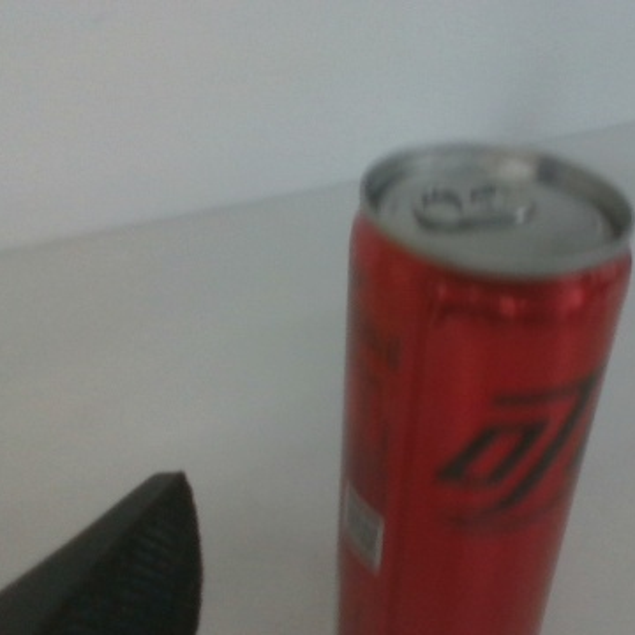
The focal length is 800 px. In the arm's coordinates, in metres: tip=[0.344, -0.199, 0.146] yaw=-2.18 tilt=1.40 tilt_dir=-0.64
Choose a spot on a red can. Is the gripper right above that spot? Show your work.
Red can: at (457, 491)
Where the gripper would land: below the image
Error right in the image ≈ 0.011 m
Error up in the image ≈ 0.051 m
Image right, in the arm's axes = (cos(yaw), sin(yaw)) = (cos(-2.18), sin(-2.18)) = (-0.572, -0.820)
Image up, in the arm's axes = (-sin(yaw), cos(yaw)) = (0.820, -0.572)
Move = error right * image right + error up * image up = 0.011 * (-0.572, -0.820) + 0.051 * (0.820, -0.572) = (0.036, -0.038) m
Goal = tip + move = (0.344, -0.199) + (0.036, -0.038) = (0.380, -0.237) m
Length of the move = sqrt(0.036^2 + (-0.038)^2) = 0.052 m
Lined up (within 0.02 m)? 0.052 >= 0.02, so no
